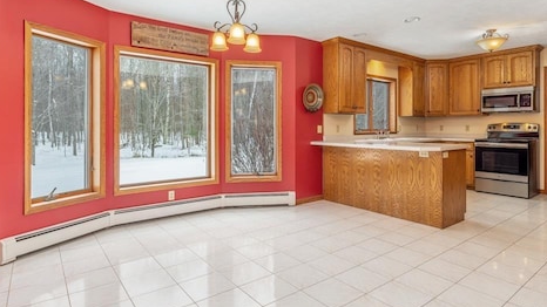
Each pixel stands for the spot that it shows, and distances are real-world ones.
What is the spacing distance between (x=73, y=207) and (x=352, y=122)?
407 cm

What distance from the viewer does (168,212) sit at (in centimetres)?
431

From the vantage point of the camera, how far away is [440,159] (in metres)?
3.60

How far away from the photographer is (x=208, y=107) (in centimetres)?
463

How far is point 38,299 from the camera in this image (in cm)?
237

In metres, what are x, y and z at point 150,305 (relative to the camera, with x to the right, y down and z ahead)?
(-0.80, 0.99, 2.24)

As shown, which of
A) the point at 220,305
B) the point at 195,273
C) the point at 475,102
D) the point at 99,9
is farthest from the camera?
the point at 475,102

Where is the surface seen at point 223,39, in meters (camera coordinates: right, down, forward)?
(-0.43, -1.00, 2.82)

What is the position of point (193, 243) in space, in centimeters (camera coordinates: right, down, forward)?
(-80, 90, 338)

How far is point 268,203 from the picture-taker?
4761 millimetres

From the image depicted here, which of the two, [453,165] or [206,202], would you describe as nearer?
[453,165]

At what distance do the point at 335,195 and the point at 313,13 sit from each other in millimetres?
2627

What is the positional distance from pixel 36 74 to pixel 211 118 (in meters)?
2.00

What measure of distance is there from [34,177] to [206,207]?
1.95 meters

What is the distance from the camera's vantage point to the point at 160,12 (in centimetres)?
379

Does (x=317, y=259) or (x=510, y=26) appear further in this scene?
(x=510, y=26)

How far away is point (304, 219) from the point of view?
4.12m

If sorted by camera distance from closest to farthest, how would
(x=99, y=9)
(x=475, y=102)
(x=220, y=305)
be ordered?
(x=220, y=305) → (x=99, y=9) → (x=475, y=102)

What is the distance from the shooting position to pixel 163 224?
160 inches

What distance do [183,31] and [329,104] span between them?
231 cm

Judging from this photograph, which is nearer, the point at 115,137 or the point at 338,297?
the point at 338,297

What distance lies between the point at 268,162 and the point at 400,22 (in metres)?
2.63

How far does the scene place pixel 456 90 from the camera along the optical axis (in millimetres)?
6113
